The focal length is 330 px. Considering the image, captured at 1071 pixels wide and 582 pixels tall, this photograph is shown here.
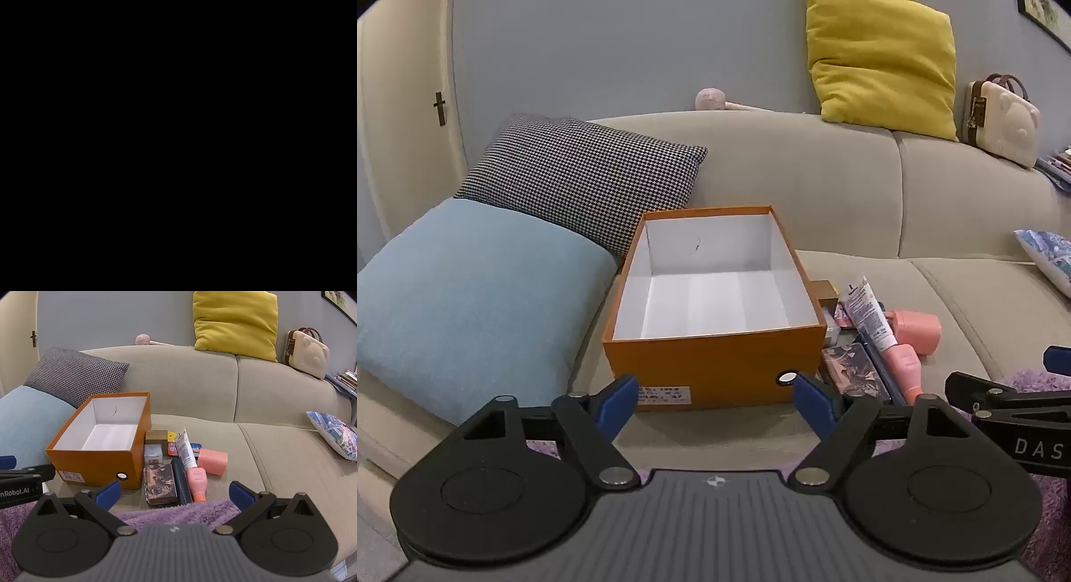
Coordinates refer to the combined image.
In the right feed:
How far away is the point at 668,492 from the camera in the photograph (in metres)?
0.057

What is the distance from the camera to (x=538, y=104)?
2.339ft

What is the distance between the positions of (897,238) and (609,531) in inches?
31.06

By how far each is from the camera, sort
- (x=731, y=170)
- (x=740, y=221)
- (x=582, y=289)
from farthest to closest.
1. (x=731, y=170)
2. (x=740, y=221)
3. (x=582, y=289)

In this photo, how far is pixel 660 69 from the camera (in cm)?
67.7

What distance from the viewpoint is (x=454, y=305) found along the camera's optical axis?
0.300 m

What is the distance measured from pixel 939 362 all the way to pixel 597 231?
2.002ft

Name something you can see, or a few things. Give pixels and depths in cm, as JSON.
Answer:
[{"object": "orange box", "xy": [714, 353], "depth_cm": 30.0}]

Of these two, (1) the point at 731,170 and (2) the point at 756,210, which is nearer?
(2) the point at 756,210

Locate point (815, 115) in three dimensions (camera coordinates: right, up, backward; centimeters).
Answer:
(22.3, 41.5, -64.5)

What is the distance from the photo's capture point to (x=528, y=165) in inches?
21.07

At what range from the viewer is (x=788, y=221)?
0.671 m

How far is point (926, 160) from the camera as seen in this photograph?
0.623 m

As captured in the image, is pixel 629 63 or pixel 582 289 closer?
pixel 582 289

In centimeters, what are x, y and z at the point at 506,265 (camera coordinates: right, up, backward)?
(-28.4, 4.7, -38.6)

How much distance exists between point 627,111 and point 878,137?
0.616 metres

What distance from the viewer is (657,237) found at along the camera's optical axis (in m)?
0.540

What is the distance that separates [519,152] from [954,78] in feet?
3.462
